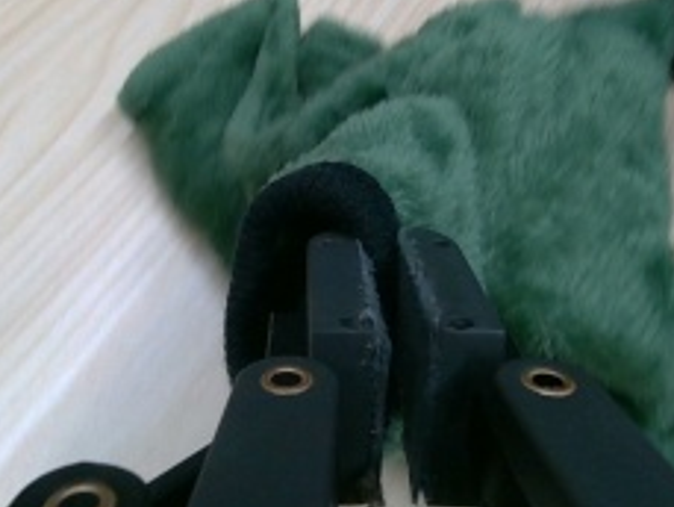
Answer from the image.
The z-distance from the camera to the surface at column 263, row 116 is 8 inches.
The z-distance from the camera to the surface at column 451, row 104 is 6 inches.
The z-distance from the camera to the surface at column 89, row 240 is 8 inches.
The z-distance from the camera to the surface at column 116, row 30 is 10 inches.
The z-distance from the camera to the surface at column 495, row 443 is 3 inches.
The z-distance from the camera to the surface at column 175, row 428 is 7 inches.
